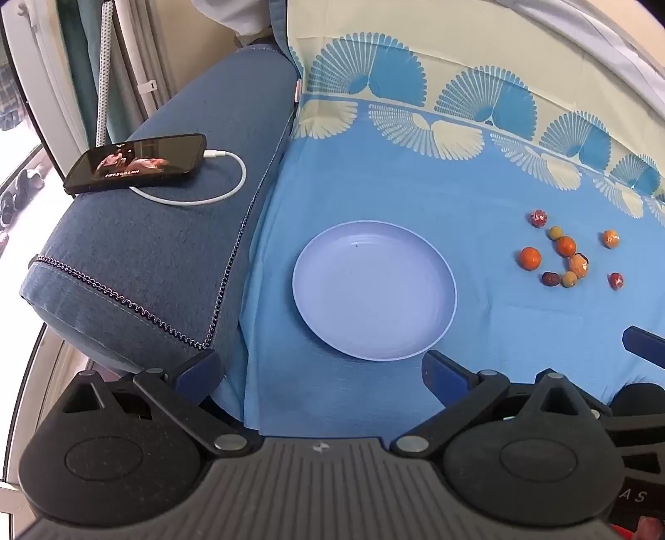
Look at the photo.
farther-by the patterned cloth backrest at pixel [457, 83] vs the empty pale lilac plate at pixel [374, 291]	16.7 centimeters
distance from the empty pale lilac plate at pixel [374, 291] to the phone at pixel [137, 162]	31.0 centimeters
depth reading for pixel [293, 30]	51.0 centimeters
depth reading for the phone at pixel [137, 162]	25.9 centimeters
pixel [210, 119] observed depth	34.8 centimeters
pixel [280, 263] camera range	39.0 centimeters
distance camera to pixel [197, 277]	27.8 centimeters
